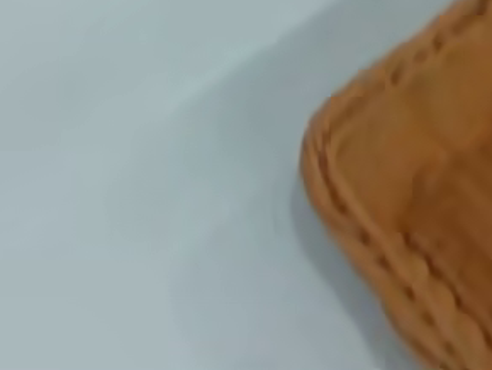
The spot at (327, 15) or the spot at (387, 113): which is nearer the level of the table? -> spot at (327, 15)
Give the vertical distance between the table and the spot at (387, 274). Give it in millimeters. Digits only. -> 84
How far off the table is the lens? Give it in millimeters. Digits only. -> 467
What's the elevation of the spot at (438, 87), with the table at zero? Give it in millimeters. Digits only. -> 66
